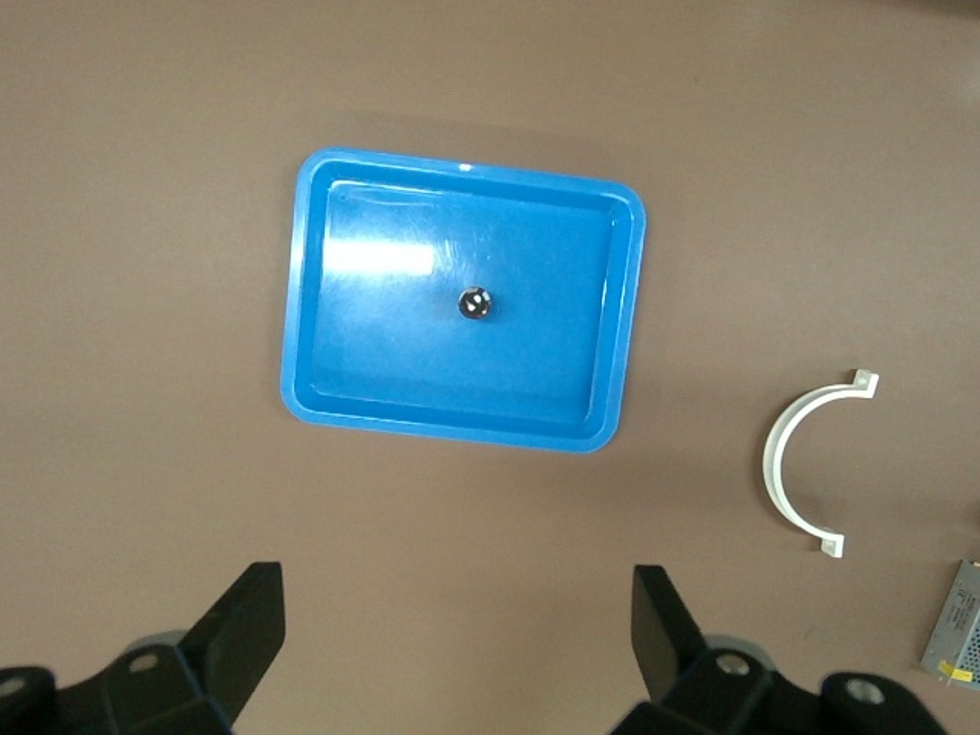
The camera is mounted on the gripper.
Which direction, right or left, gets the white C-shaped bracket over to the blue tray at <464, 291>?
Answer: left
Please say whether the blue tray at <464, 291> is narrow enough for gripper fingers that open to 600 mm. Answer yes or no.
Answer: yes
